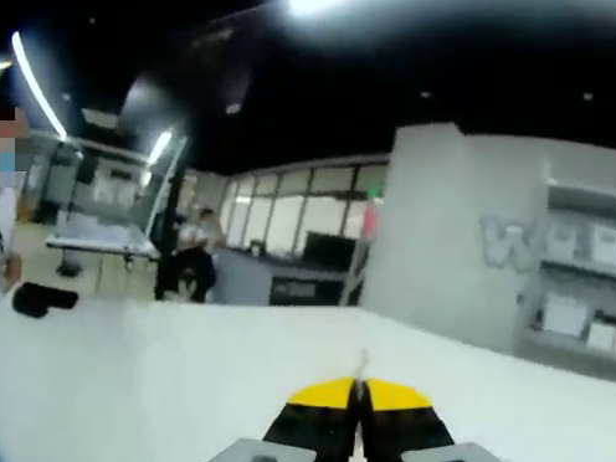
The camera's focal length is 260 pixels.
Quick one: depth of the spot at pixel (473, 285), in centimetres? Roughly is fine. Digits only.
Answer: 193
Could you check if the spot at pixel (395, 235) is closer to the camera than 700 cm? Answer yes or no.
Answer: Yes.
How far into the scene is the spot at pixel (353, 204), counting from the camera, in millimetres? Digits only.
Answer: 3674
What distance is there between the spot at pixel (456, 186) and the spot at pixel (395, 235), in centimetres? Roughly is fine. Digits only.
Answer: 82
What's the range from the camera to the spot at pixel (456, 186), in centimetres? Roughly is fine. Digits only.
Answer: 227
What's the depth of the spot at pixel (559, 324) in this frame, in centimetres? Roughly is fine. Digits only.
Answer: 123
